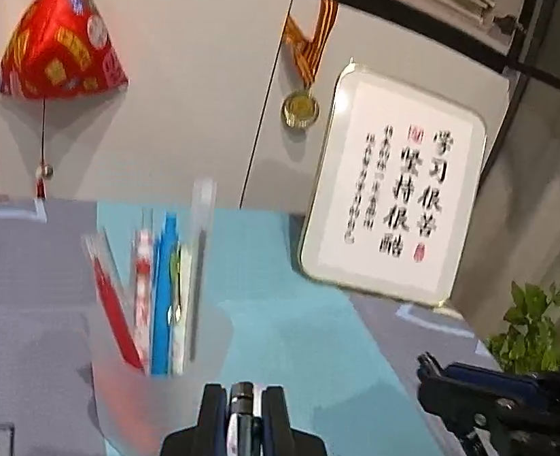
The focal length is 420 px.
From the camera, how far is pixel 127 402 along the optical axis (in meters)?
0.189

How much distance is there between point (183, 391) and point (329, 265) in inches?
11.06

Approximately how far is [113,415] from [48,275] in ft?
0.633

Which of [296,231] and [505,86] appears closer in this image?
[296,231]

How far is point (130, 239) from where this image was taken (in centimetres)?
42.6

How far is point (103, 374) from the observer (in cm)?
19.1

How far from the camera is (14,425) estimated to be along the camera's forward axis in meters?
0.208

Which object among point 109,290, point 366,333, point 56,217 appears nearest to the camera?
point 109,290

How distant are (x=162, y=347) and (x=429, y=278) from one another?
339 millimetres

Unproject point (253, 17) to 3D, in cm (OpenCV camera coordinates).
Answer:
(-3.5, -33.8, 60.6)

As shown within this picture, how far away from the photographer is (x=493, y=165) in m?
0.934

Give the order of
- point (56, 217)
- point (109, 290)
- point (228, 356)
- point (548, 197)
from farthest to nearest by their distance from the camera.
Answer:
point (548, 197) → point (56, 217) → point (228, 356) → point (109, 290)

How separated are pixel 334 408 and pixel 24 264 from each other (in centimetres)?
31.1

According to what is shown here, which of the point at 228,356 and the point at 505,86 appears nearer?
the point at 228,356

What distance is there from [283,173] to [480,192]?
541mm

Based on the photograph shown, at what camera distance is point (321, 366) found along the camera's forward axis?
340 millimetres

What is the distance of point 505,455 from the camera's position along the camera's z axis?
0.113 m

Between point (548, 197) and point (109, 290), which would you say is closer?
point (109, 290)

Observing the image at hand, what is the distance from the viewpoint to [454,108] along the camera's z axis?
1.490 feet

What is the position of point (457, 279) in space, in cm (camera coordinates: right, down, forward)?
(47.9, 12.4, 104.9)

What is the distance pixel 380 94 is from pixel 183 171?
1.271ft

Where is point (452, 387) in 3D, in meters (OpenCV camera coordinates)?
(0.078, 0.068, 0.165)

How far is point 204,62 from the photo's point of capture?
621mm
